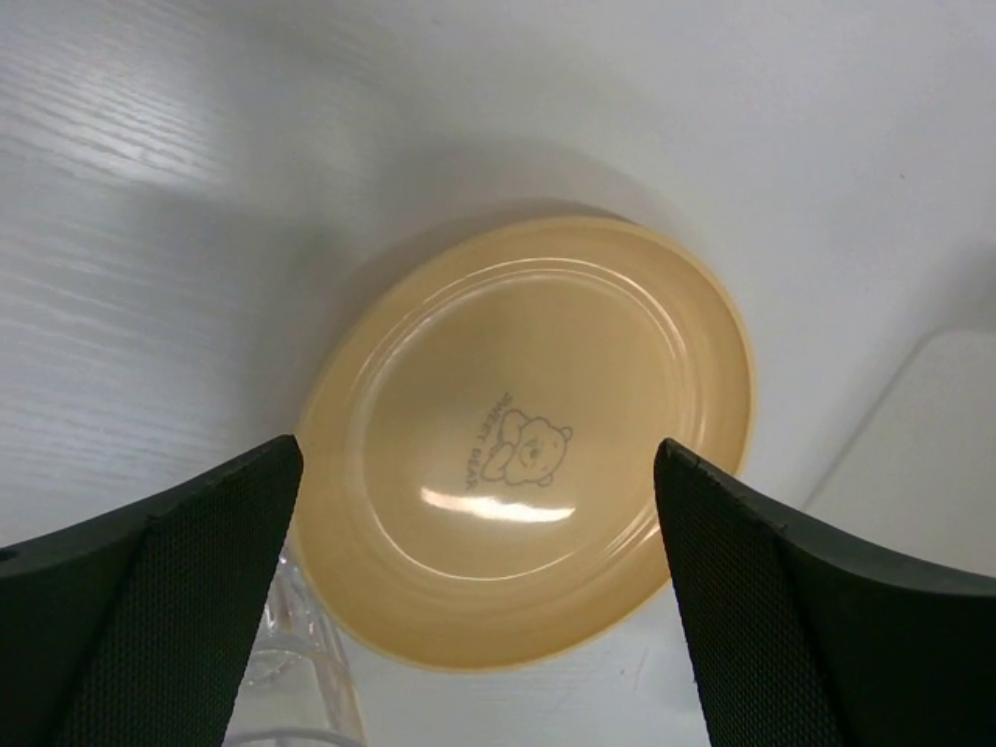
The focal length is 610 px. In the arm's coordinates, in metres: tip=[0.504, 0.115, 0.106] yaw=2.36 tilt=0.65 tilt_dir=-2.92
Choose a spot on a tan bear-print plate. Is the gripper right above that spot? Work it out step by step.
Tan bear-print plate: at (486, 420)
Going straight down, the gripper lands at: (396, 352)
Gap right in the picture: about 0.036 m
Gap up in the picture: about -0.033 m
Picture right, in the arm's axes = (cos(yaw), sin(yaw)) = (cos(2.36), sin(2.36)) = (-0.710, 0.704)
Picture up, in the arm's axes = (-sin(yaw), cos(yaw)) = (-0.704, -0.710)
Move = gap right * picture right + gap up * picture up = 0.036 * (-0.710, 0.704) + (-0.033) * (-0.704, -0.710) = (-0.002, 0.049) m
Goal = tip + move = (0.504, 0.115) + (-0.002, 0.049) = (0.502, 0.164) m
Distance to move = sqrt((-0.002)^2 + 0.049^2) = 0.049 m
Lined up (within 0.02 m)? 0.049 >= 0.02, so no
